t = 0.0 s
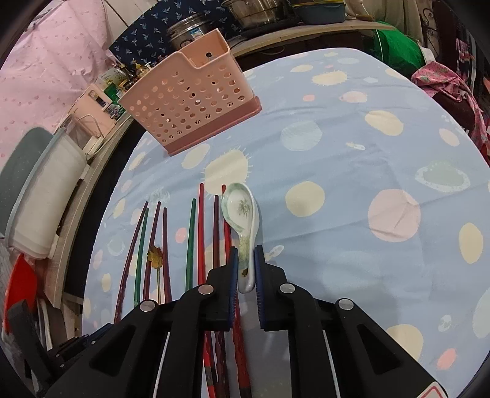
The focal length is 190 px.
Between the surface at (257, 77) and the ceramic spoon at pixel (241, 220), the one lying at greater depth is the surface at (257, 77).
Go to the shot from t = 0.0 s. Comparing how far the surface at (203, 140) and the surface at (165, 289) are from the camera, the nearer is the surface at (165, 289).
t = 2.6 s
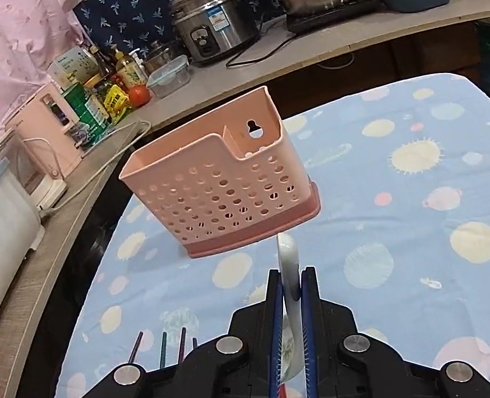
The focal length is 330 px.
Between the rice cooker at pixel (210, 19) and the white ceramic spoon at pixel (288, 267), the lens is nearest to the white ceramic spoon.
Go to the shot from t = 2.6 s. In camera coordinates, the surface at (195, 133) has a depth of 38.1 centimetres.
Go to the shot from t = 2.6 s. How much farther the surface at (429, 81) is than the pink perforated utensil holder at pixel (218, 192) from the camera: 11.2 centimetres.
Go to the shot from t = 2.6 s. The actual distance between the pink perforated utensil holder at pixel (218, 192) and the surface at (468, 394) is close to 32.1 centimetres.
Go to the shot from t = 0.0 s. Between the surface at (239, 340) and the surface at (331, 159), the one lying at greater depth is the surface at (331, 159).
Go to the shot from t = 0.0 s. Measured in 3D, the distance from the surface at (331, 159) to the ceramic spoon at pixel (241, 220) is 10.4 centimetres.
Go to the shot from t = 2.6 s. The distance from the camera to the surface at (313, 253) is 33.6 centimetres.
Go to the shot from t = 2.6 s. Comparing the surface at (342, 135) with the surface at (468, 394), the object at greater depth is the surface at (342, 135).
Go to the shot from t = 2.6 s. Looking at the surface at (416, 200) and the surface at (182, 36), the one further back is the surface at (182, 36).
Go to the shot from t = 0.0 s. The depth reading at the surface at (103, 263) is 26.6 centimetres.
